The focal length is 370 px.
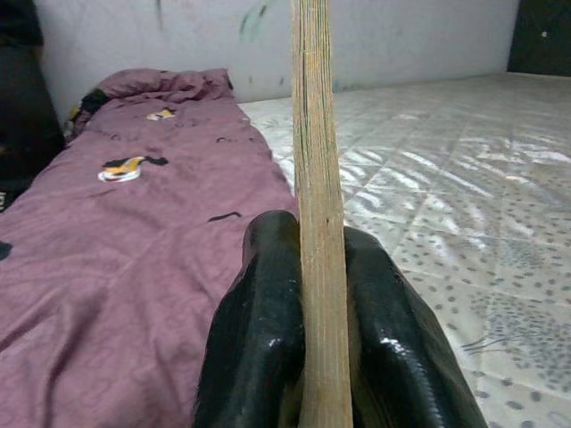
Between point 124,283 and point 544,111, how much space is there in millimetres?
1071

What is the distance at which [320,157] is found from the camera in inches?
2.89

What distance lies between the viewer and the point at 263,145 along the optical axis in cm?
74.2

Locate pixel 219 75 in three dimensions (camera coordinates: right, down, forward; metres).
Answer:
(-0.233, -0.471, 1.239)

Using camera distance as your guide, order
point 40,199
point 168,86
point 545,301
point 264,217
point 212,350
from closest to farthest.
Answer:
1. point 212,350
2. point 264,217
3. point 545,301
4. point 40,199
5. point 168,86

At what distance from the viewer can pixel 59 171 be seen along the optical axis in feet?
2.240

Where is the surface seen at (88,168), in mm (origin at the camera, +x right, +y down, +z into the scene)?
(-373, -83, 680)

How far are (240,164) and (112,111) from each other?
0.774 m

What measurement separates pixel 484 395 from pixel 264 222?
0.758 ft

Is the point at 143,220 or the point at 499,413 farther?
the point at 143,220

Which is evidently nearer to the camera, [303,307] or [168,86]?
[303,307]

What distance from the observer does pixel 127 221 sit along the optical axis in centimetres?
44.3

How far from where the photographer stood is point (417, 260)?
1.226 feet

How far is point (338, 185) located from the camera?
7.2cm

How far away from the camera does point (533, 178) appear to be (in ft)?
1.777

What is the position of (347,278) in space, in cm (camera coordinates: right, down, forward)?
(1.1, 1.2, 6.7)

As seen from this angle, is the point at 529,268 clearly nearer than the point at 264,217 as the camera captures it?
No

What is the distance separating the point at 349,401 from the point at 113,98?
1.337 metres

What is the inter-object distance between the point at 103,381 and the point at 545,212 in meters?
0.497

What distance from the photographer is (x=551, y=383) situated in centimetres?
23.6

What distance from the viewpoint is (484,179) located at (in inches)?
21.72

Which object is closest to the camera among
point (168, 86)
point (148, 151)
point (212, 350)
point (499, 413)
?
point (212, 350)
